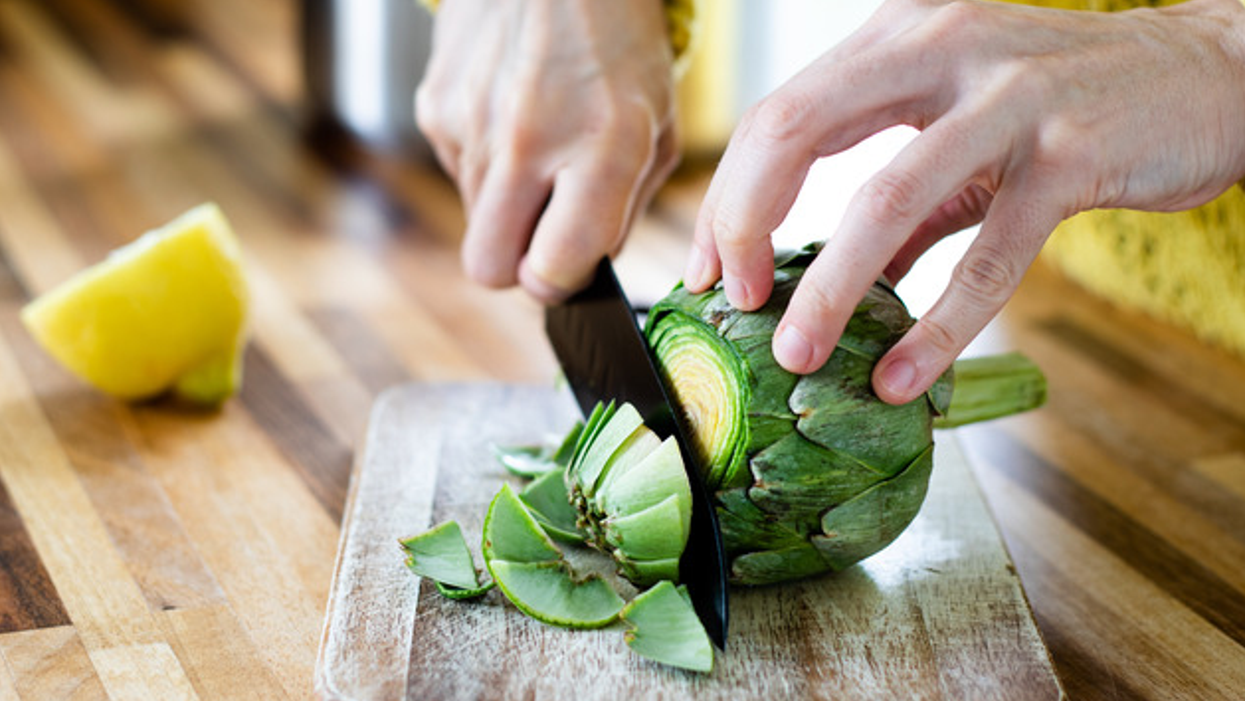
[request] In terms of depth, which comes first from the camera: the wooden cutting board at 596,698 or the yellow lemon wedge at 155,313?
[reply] The wooden cutting board is in front.
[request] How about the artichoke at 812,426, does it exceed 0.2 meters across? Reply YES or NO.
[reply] NO
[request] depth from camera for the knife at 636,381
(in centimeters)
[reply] I'd estimate 77.5 centimeters.
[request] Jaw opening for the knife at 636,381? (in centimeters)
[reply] Probably around 2.9 centimeters.
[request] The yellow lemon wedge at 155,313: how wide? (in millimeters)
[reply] I'd estimate 61 millimeters.
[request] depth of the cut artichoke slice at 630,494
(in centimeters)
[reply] Roughly 73.5 centimeters.
